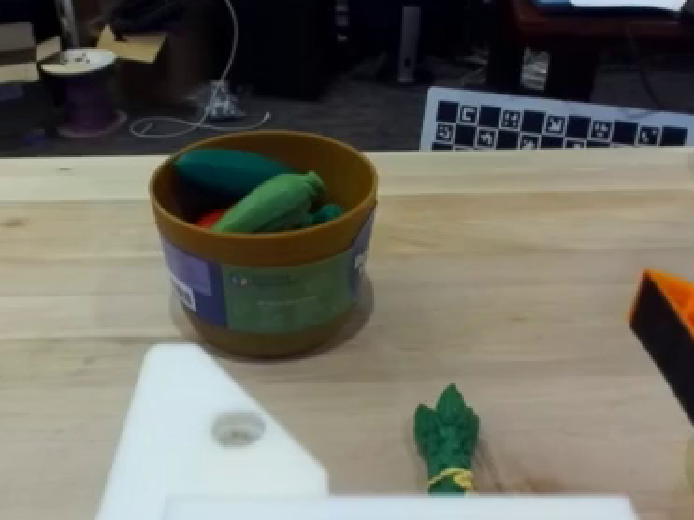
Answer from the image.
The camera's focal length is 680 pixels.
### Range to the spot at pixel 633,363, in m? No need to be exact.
0.43 m

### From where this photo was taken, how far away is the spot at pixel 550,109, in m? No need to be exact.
1.65 m

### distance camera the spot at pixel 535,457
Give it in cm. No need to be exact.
37 cm

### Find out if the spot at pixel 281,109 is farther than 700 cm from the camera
No

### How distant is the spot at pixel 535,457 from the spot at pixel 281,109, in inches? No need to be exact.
120 in

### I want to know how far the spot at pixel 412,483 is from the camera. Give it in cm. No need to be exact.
36 cm

